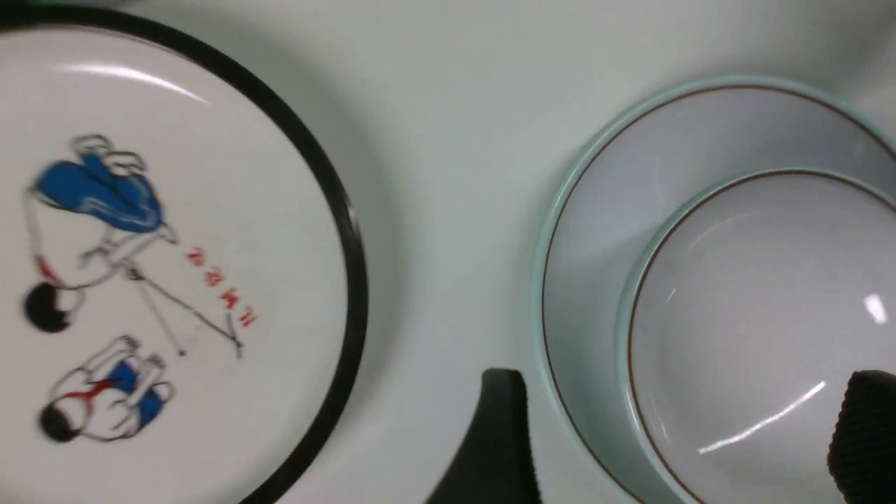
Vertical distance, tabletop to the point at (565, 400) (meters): 0.018
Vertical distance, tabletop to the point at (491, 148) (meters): 0.000
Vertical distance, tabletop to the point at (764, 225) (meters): 0.015
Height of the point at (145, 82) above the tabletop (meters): 0.015
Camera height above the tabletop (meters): 0.247
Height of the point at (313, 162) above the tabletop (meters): 0.025
